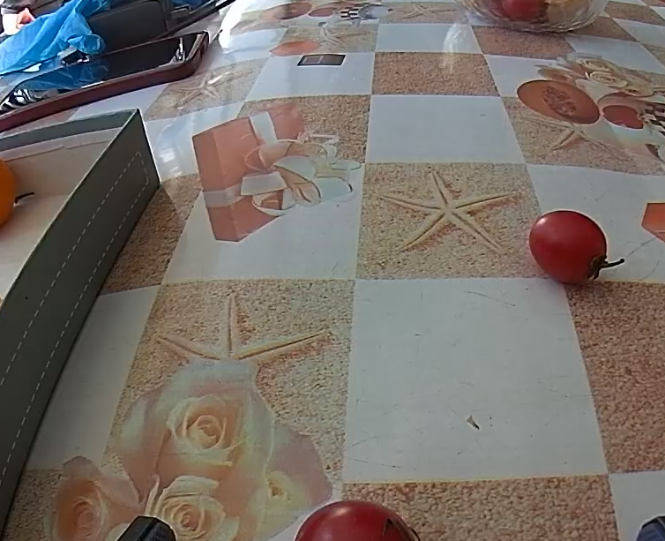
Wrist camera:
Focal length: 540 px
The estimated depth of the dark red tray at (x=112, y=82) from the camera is 31.2 cm.
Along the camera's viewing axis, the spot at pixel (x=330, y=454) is 12.2 cm out.
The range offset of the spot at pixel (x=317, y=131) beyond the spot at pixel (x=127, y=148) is 4.5 cm.
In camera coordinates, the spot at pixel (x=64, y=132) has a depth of 20.8 cm.
